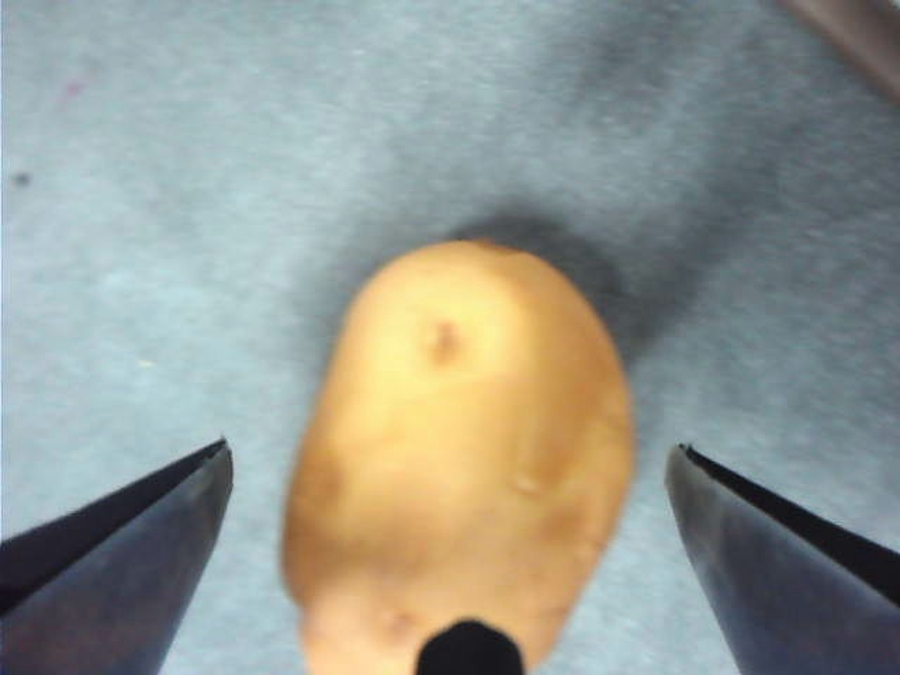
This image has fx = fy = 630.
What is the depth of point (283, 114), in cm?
14.4
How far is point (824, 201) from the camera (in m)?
0.141
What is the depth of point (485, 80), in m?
0.141
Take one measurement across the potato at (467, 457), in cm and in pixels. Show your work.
Real size ≈ 6.1 cm
Endpoints: (298, 457), (634, 457)
Size in pixels = 634 − 298 = 336 px
